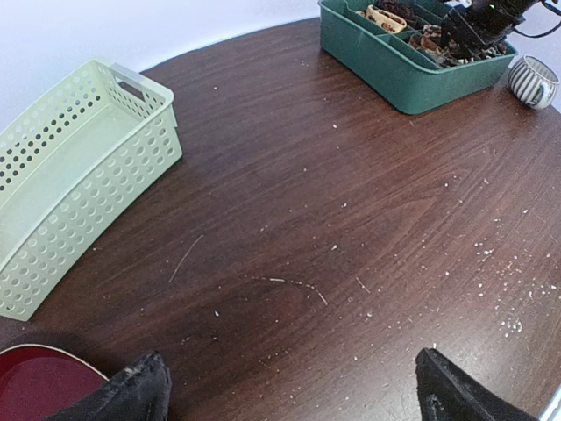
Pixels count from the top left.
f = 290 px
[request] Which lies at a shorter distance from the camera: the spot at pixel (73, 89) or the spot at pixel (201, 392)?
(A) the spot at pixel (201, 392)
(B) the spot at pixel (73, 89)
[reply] A
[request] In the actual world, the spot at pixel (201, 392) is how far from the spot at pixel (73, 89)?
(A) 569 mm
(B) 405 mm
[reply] B
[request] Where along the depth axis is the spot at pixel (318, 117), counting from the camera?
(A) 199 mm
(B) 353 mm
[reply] B
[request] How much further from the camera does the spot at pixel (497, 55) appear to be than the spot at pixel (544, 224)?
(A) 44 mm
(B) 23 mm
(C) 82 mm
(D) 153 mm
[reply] C
